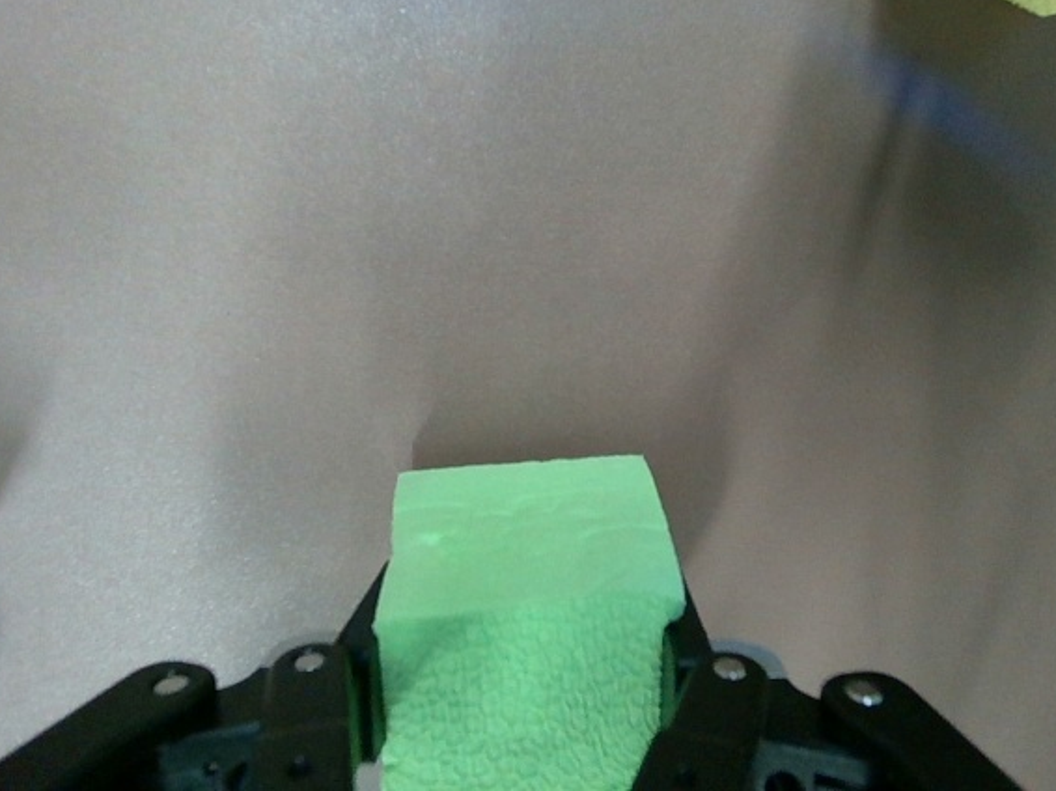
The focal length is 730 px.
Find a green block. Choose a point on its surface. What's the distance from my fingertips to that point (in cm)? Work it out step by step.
Where the fingertips would meet: pixel (533, 624), depth ≈ 16.4 cm
Green block: pixel (532, 590), depth ≈ 13.1 cm
Forward = object depth - fingertip depth = 13.1 - 16.4 = -3.3 cm
Right of the fingertips ≈ 0.2 cm
Down from the fingertips ≈ -1.9 cm
Distance = sqrt(forward^2 + right^2 + down^2) = sqrt((-3.3)^2 + 0.2^2 + (-1.9)^2) = 3.8 cm
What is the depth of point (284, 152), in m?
0.164
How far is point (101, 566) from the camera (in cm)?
17.4
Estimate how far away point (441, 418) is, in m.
0.183
